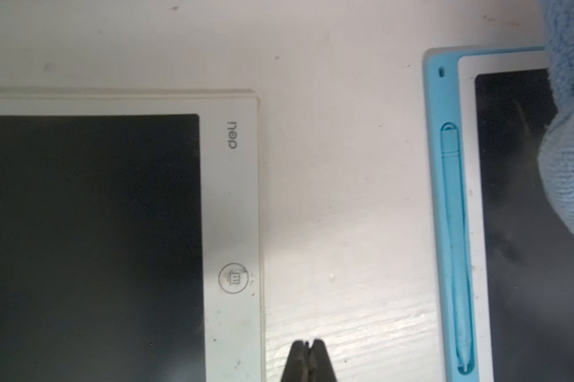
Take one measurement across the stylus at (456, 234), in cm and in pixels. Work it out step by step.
Physical size ~ 12.6 cm
Opposite edges: (448, 122), (466, 373)
Size in the image = sqrt((466 - 448)**2 + (373 - 122)**2) = 252 px
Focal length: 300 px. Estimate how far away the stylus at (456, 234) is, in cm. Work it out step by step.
Depth = focal length * physical size / size in the image = 300 * 12.6 / 252 = 15.0 cm
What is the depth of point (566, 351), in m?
0.17
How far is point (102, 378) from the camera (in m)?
0.14
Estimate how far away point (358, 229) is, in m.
0.15
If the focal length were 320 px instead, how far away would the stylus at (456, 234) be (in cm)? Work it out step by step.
Depth = focal length * physical size / size in the image = 320 * 12.6 / 252 = 16.0 cm
